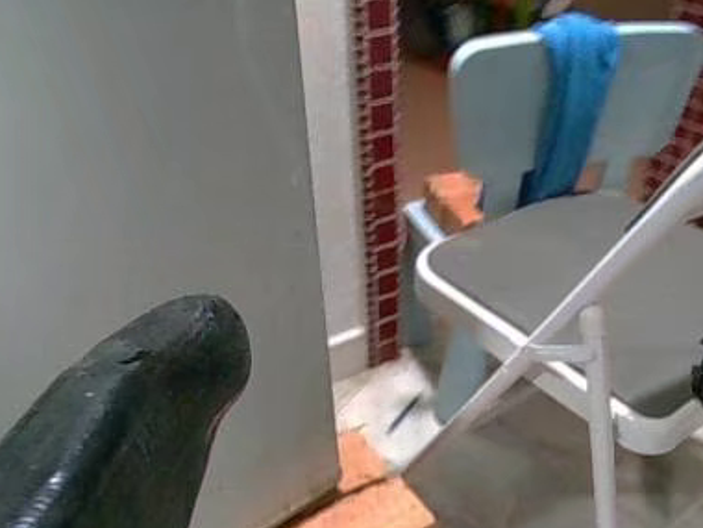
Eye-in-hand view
- Is it the case that the surface at <513, 502> is closer to the camera than the surface at <117, 97>? Write 1 for yes and 0 for no.
= 0
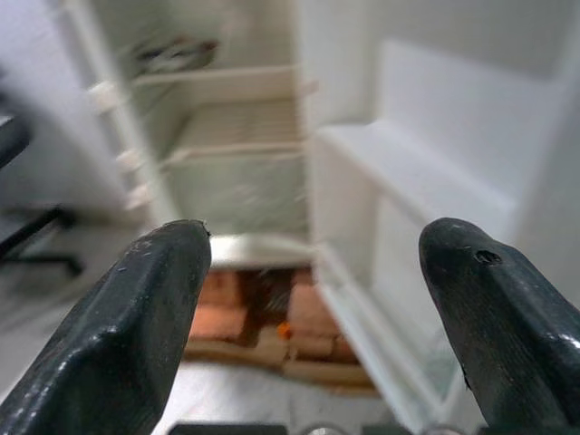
- Is it the case that the surface at <87, 72> is closer to the camera than the surface at <386, 163>? Write 1 for yes and 0 for no.
= 0
